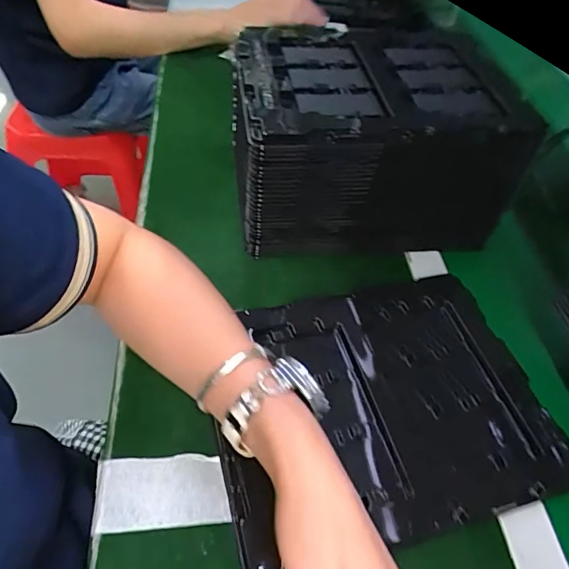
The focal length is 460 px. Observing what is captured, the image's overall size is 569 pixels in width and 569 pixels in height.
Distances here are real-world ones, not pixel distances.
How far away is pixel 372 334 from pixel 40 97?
0.90 metres

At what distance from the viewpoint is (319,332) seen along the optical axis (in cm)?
43.4

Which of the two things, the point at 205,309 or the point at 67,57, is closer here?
the point at 205,309

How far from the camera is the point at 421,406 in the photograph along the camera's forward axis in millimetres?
399

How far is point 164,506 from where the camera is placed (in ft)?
1.11

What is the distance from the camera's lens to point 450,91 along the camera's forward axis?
18.34 inches

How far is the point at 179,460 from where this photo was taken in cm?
35.8

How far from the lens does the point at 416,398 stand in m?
0.40

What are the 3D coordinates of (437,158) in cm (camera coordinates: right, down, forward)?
(14.3, -11.8, 43.3)

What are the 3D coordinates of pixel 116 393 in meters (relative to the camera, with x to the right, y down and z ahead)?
(-0.142, 0.092, 0.390)

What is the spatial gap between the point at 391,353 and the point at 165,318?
0.21 meters

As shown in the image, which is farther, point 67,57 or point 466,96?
point 67,57

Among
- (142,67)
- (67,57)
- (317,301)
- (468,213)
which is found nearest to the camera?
(317,301)

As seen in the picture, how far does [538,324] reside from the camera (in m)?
0.53

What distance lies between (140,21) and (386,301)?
58.6 cm

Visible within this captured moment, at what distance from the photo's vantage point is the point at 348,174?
0.43 m

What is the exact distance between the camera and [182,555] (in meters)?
0.32

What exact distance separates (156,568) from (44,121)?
1022 mm

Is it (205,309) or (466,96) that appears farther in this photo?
(466,96)

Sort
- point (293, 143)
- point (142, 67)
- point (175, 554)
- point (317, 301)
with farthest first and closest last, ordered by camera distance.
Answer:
point (142, 67)
point (317, 301)
point (293, 143)
point (175, 554)

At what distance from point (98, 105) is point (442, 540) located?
3.252ft

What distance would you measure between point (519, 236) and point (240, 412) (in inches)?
15.17

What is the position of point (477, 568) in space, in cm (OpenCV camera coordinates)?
(13.8, 20.4, 33.1)
